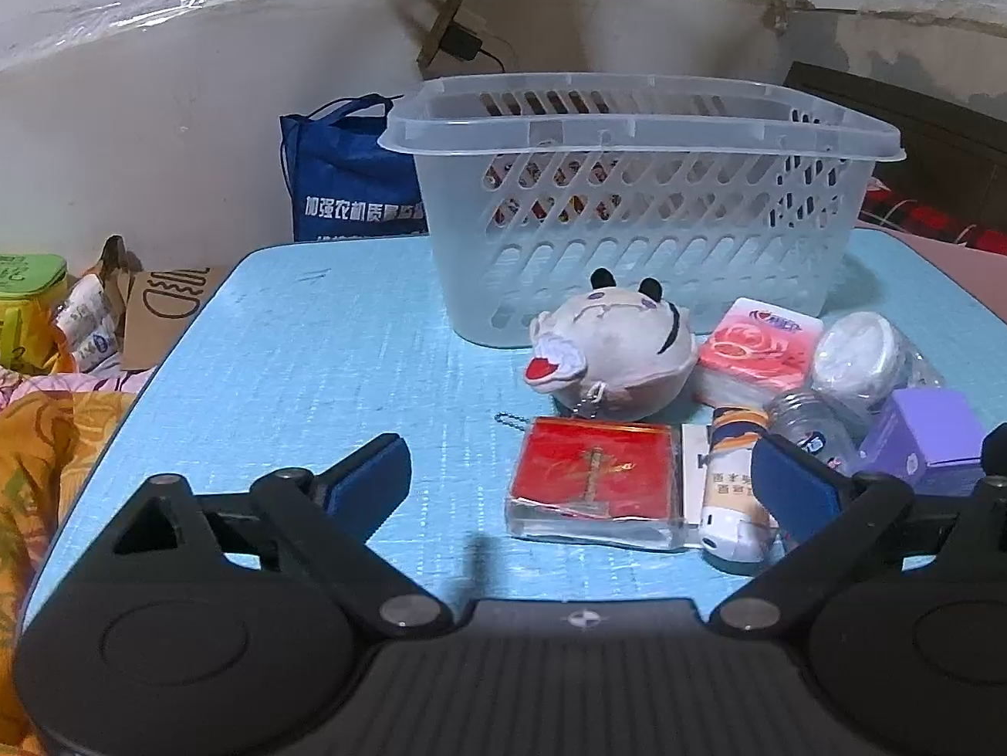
> Left or right: which way does the red flat pack @ (595, 476) travel to reach the pink tissue pack @ (757, 353) in this shot?
Right
> Which side of the image would the red flat pack @ (595, 476) move toward on its way to the purple box @ (923, 442), the left or the right?
Right
> Toward which side of the frame must the grey plush toy be moved to get to the purple box @ (923, 442)? Say left or right.
Right
> To get the small bottle to the blue bag @ (348, 179), which way does it have to go in the frame: down or up?
Up
> If the gripper picked up the blue bag @ (348, 179), would it bring it closer to the camera or farther from the camera to place it at the red flat pack @ (595, 476)?
Closer
> As the camera sees it, how much left or right, up or down, and forward or back does the purple box @ (923, 442) need to travel to get to the blue bag @ (348, 179)? (Unit: centimetres)
Left 48.0 cm; up 24.8 cm; forward 63.9 cm
